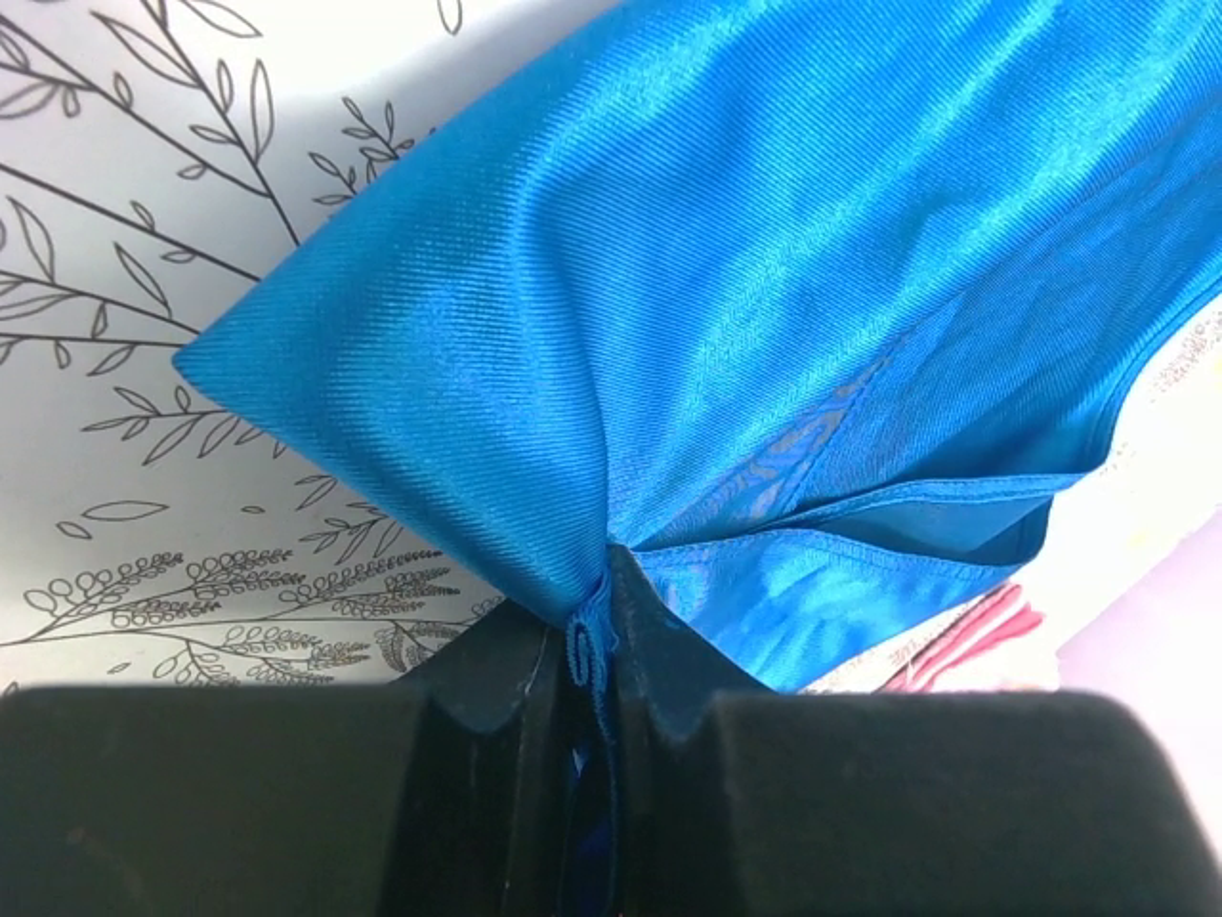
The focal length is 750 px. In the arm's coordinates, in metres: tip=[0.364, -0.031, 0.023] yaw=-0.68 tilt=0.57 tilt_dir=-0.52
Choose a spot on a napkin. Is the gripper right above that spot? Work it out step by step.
Napkin: pixel (764, 287)
Where the gripper would land: (568, 529)
Gap right in the picture ~ 0.041 m
Gap up in the picture ~ 0.045 m
Picture right, in the arm's axes = (cos(yaw), sin(yaw)) = (cos(-0.68), sin(-0.68)) = (0.778, -0.629)
Picture up, in the arm's axes = (-sin(yaw), cos(yaw)) = (0.629, 0.778)
Move = gap right * picture right + gap up * picture up = 0.041 * (0.778, -0.629) + 0.045 * (0.629, 0.778) = (0.060, 0.009) m
Target = tip + move = (0.364, -0.031) + (0.060, 0.009) = (0.424, -0.022) m
Distance to move = sqrt(0.060**2 + 0.009**2) = 0.061 m
Lined up (within 0.02 m)? 0.061 >= 0.02, so no
